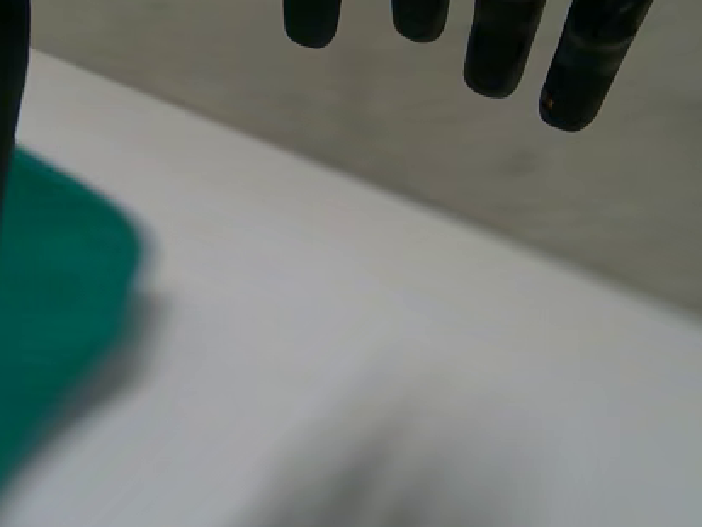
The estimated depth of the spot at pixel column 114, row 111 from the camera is 650 mm.
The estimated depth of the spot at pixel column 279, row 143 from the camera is 706 mm.
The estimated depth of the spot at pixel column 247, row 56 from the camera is 693 mm.
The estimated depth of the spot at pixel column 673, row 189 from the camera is 571 mm.
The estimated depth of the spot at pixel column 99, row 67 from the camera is 774 mm.
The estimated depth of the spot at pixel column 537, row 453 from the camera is 400 mm.
